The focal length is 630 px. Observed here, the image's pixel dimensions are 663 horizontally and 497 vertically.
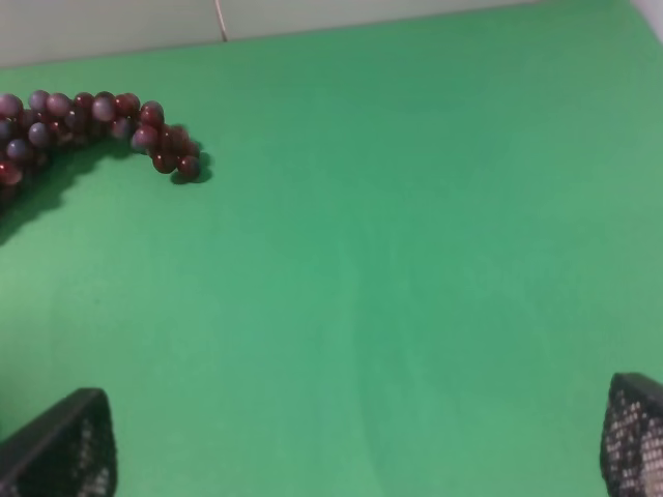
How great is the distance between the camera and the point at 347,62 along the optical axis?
609 millimetres

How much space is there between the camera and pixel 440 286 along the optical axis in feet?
1.43

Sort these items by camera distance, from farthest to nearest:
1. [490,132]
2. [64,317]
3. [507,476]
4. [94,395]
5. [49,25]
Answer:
[49,25] > [490,132] > [64,317] > [507,476] > [94,395]

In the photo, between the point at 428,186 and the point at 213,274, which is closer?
the point at 213,274

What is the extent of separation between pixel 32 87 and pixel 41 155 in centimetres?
14.9

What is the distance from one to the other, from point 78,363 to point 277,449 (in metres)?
0.15

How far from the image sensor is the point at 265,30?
640 millimetres

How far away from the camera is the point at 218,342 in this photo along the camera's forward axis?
1.368 ft

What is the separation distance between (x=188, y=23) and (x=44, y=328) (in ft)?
1.12

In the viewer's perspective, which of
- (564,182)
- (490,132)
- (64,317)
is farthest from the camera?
(490,132)

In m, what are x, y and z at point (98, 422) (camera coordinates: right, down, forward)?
(-0.039, 0.029, 0.106)

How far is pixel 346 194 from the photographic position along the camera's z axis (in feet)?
1.63

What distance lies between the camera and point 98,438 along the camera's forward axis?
0.11 meters

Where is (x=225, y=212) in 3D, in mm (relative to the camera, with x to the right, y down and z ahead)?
(-84, -29, 491)

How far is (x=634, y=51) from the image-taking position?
59.4cm

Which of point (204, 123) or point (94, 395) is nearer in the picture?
point (94, 395)

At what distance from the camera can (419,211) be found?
48.0 cm

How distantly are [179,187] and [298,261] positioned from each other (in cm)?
12.8

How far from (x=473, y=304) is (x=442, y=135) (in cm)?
17.4

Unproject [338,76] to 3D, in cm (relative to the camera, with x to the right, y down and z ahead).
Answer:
(0.4, -16.4, 59.6)

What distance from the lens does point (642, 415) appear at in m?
0.10

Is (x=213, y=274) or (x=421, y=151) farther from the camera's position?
(x=421, y=151)

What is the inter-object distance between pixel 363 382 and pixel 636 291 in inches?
7.60
